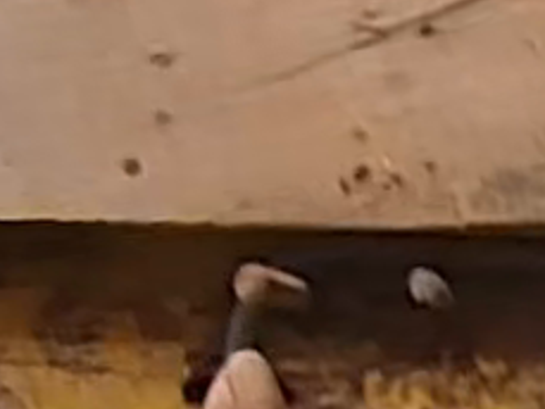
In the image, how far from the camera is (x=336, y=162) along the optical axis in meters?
0.37

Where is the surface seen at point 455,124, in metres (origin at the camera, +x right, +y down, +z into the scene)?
(0.043, -0.019, 0.368)

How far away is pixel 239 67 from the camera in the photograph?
0.38 meters

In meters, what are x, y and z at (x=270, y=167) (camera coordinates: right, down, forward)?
(0.000, -0.009, 0.378)

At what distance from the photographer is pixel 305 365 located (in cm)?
38.9

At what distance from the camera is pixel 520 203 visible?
0.36m

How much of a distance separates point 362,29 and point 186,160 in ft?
0.17

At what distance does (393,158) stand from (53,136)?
85 millimetres

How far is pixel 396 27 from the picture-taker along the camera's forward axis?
374 mm

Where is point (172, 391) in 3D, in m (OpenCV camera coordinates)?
(-0.025, 0.046, 0.399)

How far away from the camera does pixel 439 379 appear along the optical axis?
381 millimetres

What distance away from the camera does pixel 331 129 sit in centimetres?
37.5

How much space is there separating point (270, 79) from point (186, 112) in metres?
0.02

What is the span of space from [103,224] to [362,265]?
0.06m

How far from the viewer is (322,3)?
1.246 feet

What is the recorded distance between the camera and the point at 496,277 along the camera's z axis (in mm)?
375
